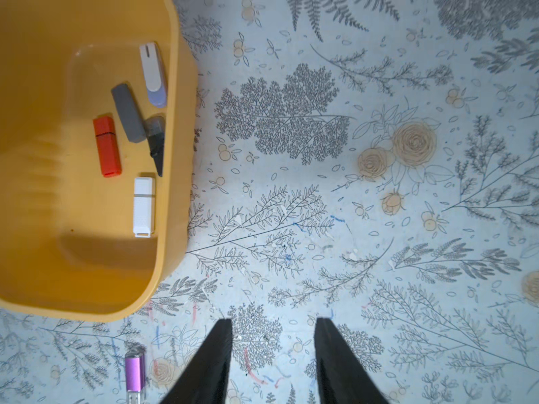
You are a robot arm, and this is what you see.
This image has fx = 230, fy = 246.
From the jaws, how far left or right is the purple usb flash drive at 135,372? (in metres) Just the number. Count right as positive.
-0.138

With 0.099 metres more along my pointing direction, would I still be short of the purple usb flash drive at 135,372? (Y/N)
N

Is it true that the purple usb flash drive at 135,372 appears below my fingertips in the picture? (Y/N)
Y

